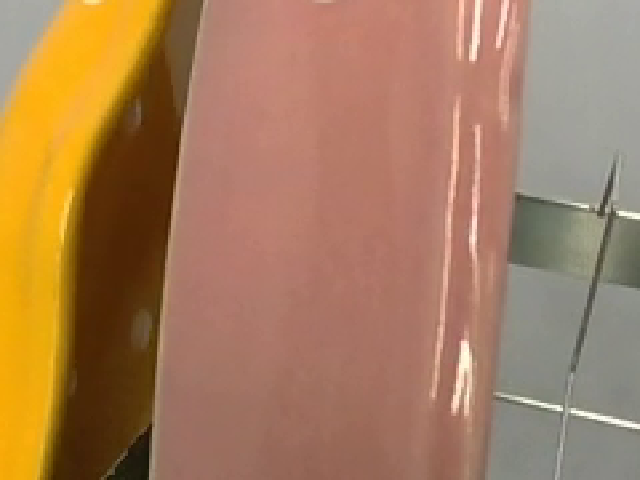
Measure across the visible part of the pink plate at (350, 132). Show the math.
Real span ≈ 2.5 cm
Edge pixels: (175, 217), (504, 253)
Span in the image = √((504 − 175)² + (253 − 217)²) = 331 px
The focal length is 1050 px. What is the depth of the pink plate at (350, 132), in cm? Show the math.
Distance from the camera = focal length × real span ÷ span in the image = 1050 × 2.5 ÷ 331 = 7.9 cm
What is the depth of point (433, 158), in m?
0.074
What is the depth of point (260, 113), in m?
0.079
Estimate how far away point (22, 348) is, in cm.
13.0
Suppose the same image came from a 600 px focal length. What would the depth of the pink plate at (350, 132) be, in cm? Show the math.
Distance from the camera = focal length × real span ÷ span in the image = 600 × 2.5 ÷ 331 = 4.5 cm
